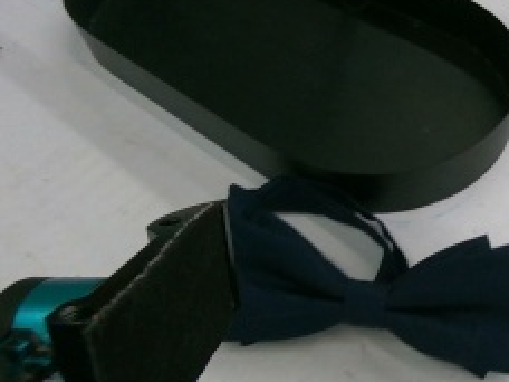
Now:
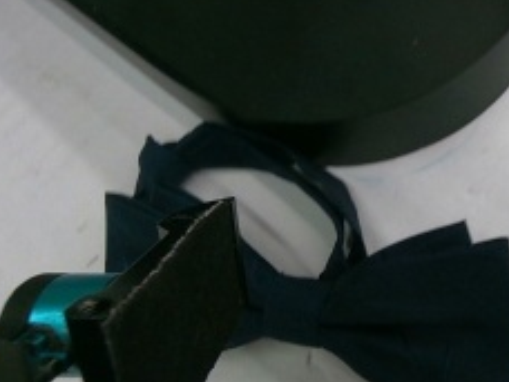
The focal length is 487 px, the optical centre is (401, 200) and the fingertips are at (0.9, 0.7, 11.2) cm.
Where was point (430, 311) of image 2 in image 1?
[465, 296]
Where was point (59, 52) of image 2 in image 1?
[138, 123]
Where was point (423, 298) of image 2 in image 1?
[461, 286]
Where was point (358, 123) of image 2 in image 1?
[396, 179]
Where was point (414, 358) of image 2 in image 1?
[452, 332]
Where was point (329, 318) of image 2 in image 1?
[395, 303]
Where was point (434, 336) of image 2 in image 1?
[466, 316]
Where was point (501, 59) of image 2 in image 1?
[492, 143]
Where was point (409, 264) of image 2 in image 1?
[452, 262]
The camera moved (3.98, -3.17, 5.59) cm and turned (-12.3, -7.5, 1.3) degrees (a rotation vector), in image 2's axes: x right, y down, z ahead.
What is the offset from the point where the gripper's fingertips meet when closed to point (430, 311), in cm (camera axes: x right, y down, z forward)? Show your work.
In image 1: (465, 296)
Lens distortion: small
Without the rotation = (465, 296) rotated by (12.3, 7.5, -1.3) degrees = (531, 189)
Shift in y = 189 - 311 = -122 px
Pixels from centre = 189 - 200 = -11 px
Depth = (focal length × move down - pixels from centre × move ahead) / shift = (487 × (-3.17) - (-11) × 5.59) / (-122) = (-1543.79 - (-61.49)) / (-122) = -1482.3 / (-122) = 12.2 cm
Right of the camera = (x - centre x) × depth / focal length = (430 - 401) × 12.2 / 487 = 0.7 cm
Down from the camera = (y - centre y) × depth / focal length = (311 - 200) × 12.2 / 487 = 2.8 cm
Offset = (right, down, depth) - fingertips = (0.7, 2.8, 12.2) - (0.9, 0.7, 11.2) = (-0.2, 2.1, 1.0) cm
Between the fingers? no
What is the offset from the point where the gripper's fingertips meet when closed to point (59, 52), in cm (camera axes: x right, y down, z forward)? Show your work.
In image 1: (138, 123)
Lens distortion: small
Without the rotation = (138, 123) rotated by (12.3, 7.5, -1.3) degrees = (201, 24)
Shift in x = 201 - 59 = 142 px
Pixels from centre = 201 - 401 = -200 px
Depth = (focal length × move right - pixels from centre × move ahead) / shift = (487 × 3.98 - (-200) × 5.59) / 142 = (1938.26 - (-1118)) / 142 = 3056.26 / 142 = 21.5 cm
Right of the camera ≈ -15.3 cm
Down from the camera ≈ -6.6 cm
Offset = (right, down, depth) - fingertips = (-15.3, -6.6, 21.5) - (0.9, 0.7, 11.2) = (-16.2, -7.3, 10.3) cm
Between the fingers? no
